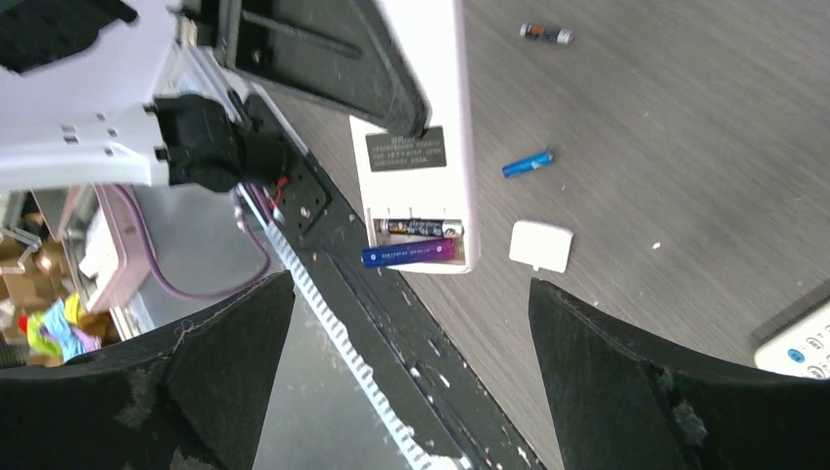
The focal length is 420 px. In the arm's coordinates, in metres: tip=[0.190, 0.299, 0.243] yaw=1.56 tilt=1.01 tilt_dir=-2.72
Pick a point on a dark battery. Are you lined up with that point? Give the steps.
Dark battery: at (441, 229)
Spot straight below the gripper: (472, 273)
Error right in the picture ≈ -0.011 m
Error up in the picture ≈ 0.020 m
Picture right, in the arm's axes = (cos(yaw), sin(yaw)) = (cos(1.56), sin(1.56)) = (0.011, 1.000)
Picture up, in the arm's axes = (-sin(yaw), cos(yaw)) = (-1.000, 0.011)
Move = error right × picture right + error up × picture up = -0.011 × (0.011, 1.000) + 0.020 × (-1.000, 0.011) = (-0.020, -0.011) m
Target = tip + move = (0.190, 0.299) + (-0.020, -0.011) = (0.170, 0.288) m
Distance to move = √((-0.020)² + (-0.011)²) = 0.023 m
Lined up (within 0.02 m)? 0.023 ≥ 0.02, so no
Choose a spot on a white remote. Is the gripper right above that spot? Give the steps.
White remote: at (794, 354)
Spot straight below the gripper: (472, 273)
Error right in the picture ≈ 0.135 m
Error up in the picture ≈ -0.053 m
Picture right, in the arm's axes = (cos(yaw), sin(yaw)) = (cos(1.56), sin(1.56)) = (0.011, 1.000)
Picture up, in the arm's axes = (-sin(yaw), cos(yaw)) = (-1.000, 0.011)
Move = error right × picture right + error up × picture up = 0.135 × (0.011, 1.000) + (-0.053) × (-1.000, 0.011) = (0.054, 0.134) m
Target = tip + move = (0.190, 0.299) + (0.054, 0.134) = (0.244, 0.433) m
Distance to move = √(0.054² + 0.134²) = 0.144 m
Lined up (within 0.02 m)? 0.144 ≥ 0.02, so no
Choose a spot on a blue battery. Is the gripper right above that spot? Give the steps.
Blue battery: at (540, 161)
Spot straight below the gripper: (472, 273)
Error right in the picture ≈ -0.021 m (as if seen from straight overhead; perspective puts the point's pixel right of the landing spot)
Error up in the picture ≈ 0.078 m
Picture right, in the arm's axes = (cos(yaw), sin(yaw)) = (cos(1.56), sin(1.56)) = (0.011, 1.000)
Picture up, in the arm's axes = (-sin(yaw), cos(yaw)) = (-1.000, 0.011)
Move = error right × picture right + error up × picture up = -0.021 × (0.011, 1.000) + 0.078 × (-1.000, 0.011) = (-0.078, -0.020) m
Target = tip + move = (0.190, 0.299) + (-0.078, -0.020) = (0.112, 0.279) m
Distance to move = √((-0.078)² + (-0.020)²) = 0.081 m
Lined up (within 0.02 m)? 0.081 ≥ 0.02, so no
